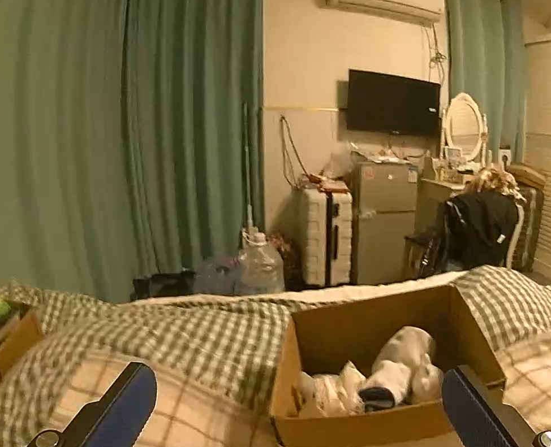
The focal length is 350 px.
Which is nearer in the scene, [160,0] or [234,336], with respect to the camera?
[234,336]

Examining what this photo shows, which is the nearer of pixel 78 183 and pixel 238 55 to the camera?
pixel 78 183

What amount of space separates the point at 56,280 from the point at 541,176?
3.17m

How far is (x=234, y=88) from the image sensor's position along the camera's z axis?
88.02 inches

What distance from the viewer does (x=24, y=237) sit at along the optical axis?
0.95 m

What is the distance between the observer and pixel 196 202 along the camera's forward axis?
2378 millimetres

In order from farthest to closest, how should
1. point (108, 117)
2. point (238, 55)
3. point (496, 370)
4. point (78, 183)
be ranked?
point (238, 55), point (108, 117), point (78, 183), point (496, 370)

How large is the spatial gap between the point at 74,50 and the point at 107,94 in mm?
541

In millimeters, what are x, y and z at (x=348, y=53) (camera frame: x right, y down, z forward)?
(491, -1224, 2240)

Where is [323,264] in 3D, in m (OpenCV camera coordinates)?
(0.290, 0.246, 2.096)

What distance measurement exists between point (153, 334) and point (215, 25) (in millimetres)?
2288

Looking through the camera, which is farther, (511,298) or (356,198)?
(356,198)

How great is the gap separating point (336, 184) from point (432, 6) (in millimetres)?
1629

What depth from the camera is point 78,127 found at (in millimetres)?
1419

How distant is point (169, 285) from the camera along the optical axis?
2.23 metres

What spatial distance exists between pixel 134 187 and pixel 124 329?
1963 mm

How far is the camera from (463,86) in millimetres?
2307

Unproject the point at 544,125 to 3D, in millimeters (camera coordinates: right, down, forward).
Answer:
(2199, -909, 2188)

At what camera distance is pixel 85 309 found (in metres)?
0.60

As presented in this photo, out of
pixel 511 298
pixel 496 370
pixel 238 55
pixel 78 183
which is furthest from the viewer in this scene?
pixel 238 55

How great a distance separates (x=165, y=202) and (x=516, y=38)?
3236 millimetres

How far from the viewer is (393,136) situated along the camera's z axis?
7.800 ft

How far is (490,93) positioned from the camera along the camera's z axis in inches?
91.82
